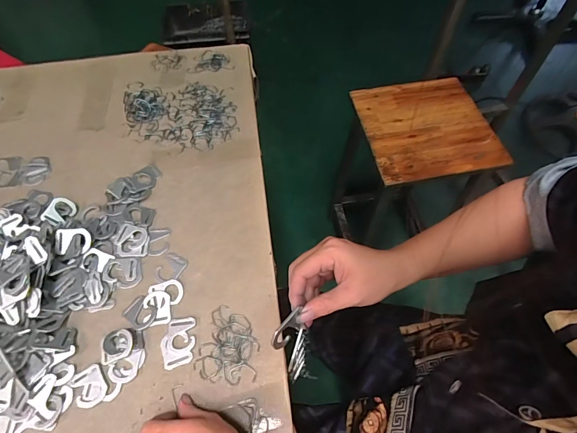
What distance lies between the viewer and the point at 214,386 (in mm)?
424

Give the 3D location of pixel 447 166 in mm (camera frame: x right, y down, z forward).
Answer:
(359, -113, 819)

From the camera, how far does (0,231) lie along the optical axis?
0.514 metres

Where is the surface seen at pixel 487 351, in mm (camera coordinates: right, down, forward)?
(171, 116, 311)

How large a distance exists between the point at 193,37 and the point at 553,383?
1.540 meters

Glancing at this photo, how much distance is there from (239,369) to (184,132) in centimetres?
41.1

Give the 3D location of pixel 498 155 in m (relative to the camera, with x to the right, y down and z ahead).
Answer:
(0.486, -0.140, 0.840)

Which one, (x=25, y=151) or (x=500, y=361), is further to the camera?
(x=25, y=151)

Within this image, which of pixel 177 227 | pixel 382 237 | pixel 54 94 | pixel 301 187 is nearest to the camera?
pixel 177 227

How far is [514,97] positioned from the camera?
141.3 centimetres

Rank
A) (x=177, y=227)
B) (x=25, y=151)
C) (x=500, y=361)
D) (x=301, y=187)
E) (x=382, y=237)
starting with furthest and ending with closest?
(x=301, y=187)
(x=382, y=237)
(x=25, y=151)
(x=177, y=227)
(x=500, y=361)

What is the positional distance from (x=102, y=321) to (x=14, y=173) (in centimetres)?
33.3

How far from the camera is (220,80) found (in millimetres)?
713

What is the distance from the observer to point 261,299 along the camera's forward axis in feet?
1.572

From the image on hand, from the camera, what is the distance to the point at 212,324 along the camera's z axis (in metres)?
0.461

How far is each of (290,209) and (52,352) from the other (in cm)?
120.3

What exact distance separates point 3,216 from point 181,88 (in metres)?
0.367

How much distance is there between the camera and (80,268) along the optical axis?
49.1 cm

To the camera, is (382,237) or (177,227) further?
(382,237)

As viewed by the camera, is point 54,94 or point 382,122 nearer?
point 54,94

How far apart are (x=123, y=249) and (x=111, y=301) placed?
0.243 ft

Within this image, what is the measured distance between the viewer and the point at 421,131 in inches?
34.63

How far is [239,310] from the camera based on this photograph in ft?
1.544
